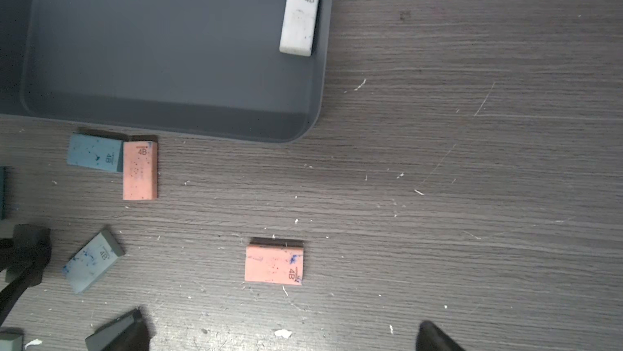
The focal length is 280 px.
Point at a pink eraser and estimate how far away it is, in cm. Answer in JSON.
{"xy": [273, 264], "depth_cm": 20.8}
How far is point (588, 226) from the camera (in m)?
0.20
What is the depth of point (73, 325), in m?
0.23
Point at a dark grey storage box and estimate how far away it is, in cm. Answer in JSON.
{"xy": [162, 56], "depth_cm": 23.2}
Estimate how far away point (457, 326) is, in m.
0.20
